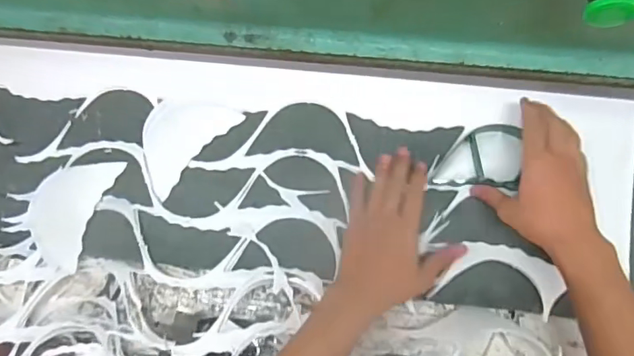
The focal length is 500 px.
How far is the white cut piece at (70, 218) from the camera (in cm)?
59.9
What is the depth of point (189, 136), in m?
0.603
